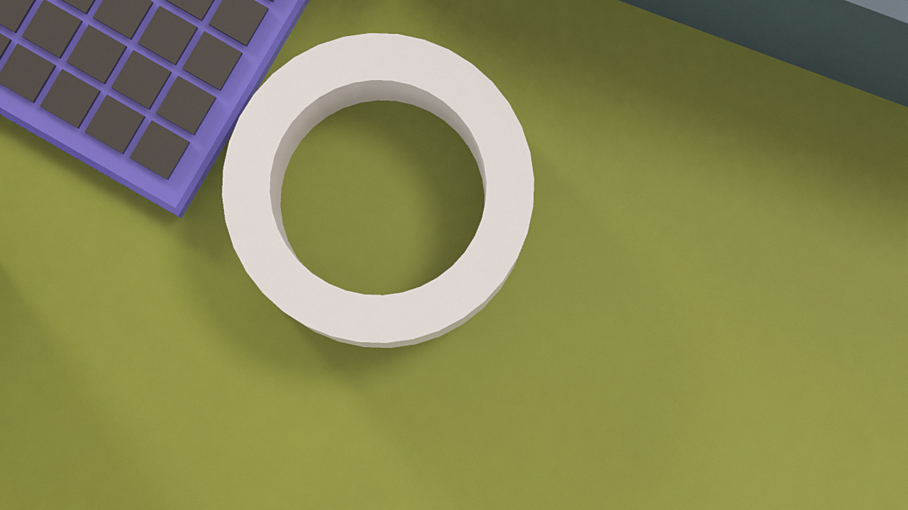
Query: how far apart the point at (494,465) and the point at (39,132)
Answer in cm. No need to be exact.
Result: approx. 21 cm
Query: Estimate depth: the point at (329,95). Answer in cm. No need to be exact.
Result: approx. 78 cm
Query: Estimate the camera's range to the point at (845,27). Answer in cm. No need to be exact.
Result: approx. 73 cm
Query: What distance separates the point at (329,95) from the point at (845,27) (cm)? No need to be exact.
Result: approx. 18 cm
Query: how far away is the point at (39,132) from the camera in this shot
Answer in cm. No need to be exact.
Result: approx. 80 cm
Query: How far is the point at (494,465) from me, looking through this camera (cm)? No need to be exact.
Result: approx. 81 cm
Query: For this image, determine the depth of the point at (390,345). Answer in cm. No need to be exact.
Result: approx. 79 cm
